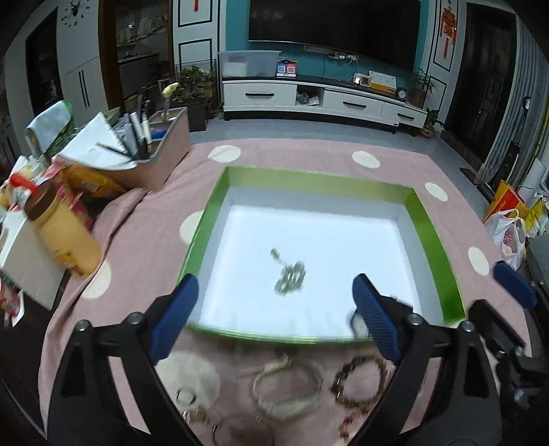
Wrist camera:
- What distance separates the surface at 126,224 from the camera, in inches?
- 11.1 in or so.
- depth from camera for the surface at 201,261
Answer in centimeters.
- 20.5 cm or so.
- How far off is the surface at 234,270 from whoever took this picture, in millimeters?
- The depth is 245 mm.
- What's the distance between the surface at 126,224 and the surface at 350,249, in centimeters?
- 34.4 cm
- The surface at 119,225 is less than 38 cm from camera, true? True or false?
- True
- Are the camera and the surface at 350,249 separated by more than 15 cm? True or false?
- True
